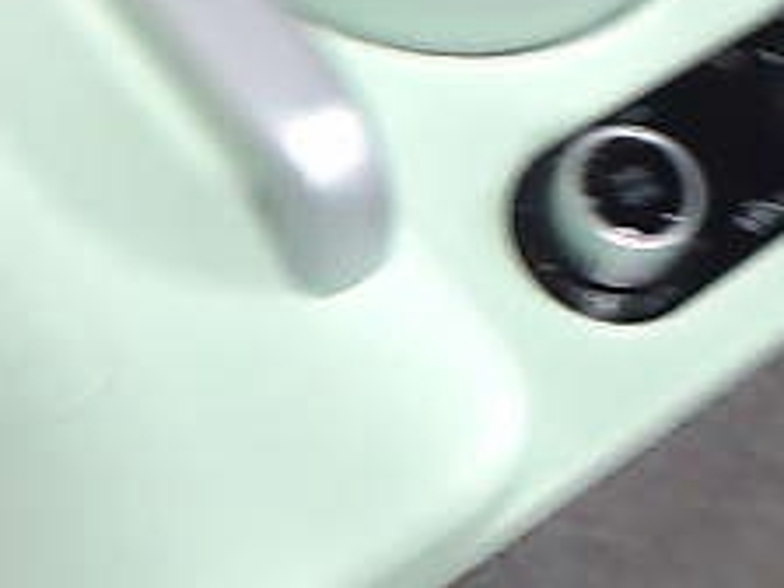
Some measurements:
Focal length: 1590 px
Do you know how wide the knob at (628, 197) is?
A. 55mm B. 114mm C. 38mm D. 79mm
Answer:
C. 38mm
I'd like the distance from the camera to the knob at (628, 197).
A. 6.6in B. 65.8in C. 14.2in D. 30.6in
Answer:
C. 14.2in
